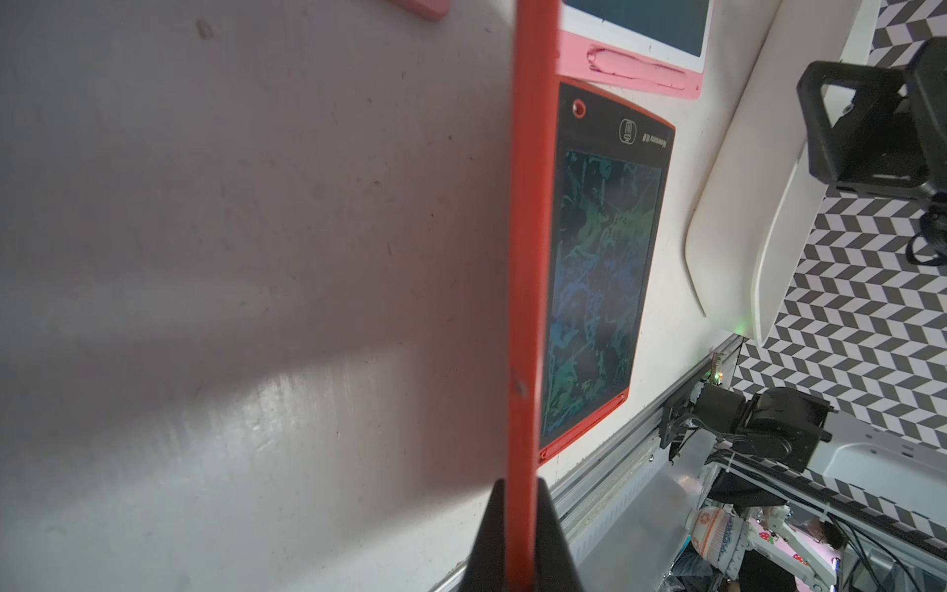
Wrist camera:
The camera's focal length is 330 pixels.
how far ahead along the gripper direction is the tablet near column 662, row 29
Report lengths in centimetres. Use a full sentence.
The forward offset of the tablet near column 662, row 29 from the gripper's fingertips along the gripper's pointing direction is 17.3 cm.
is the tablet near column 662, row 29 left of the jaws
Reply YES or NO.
NO
